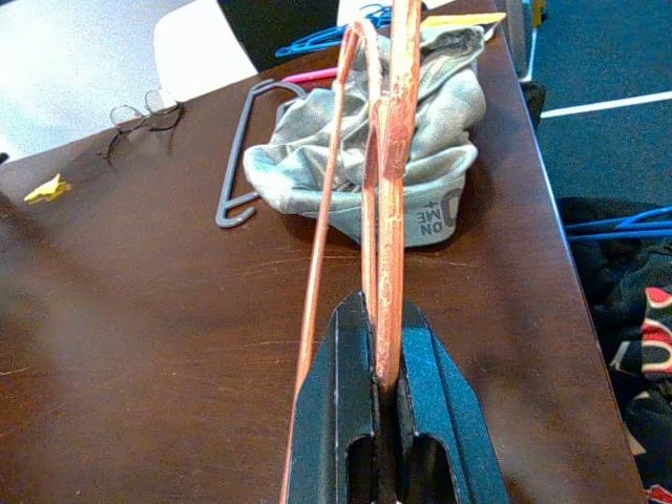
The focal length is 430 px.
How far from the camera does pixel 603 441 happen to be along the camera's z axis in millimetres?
166

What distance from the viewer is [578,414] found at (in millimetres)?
176

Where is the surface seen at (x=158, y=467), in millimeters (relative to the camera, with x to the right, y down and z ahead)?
(-101, 123, 241)

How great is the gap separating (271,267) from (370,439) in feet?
0.84

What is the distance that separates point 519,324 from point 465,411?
156mm

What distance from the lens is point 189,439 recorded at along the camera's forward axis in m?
0.24

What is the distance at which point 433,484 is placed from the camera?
67 mm

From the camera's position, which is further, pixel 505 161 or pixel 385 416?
pixel 505 161

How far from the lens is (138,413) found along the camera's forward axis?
10.75 inches

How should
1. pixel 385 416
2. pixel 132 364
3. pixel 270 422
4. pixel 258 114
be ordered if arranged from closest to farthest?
pixel 385 416 → pixel 270 422 → pixel 132 364 → pixel 258 114

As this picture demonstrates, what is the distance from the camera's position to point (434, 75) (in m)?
0.32

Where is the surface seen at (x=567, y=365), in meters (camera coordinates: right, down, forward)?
(0.102, 0.052, 0.189)

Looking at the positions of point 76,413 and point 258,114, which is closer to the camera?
point 76,413

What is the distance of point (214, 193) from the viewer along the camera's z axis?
0.44 m

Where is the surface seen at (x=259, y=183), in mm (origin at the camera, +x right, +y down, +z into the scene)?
(-57, -49, 318)

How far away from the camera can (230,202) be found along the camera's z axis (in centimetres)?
40.4

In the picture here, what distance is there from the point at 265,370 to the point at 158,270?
18.5 cm

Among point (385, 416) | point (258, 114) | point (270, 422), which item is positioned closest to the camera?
point (385, 416)

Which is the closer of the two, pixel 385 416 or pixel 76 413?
pixel 385 416

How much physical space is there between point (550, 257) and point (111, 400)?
0.29 metres

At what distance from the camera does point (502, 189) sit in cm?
27.6

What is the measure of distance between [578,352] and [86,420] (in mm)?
303

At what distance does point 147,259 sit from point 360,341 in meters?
0.38
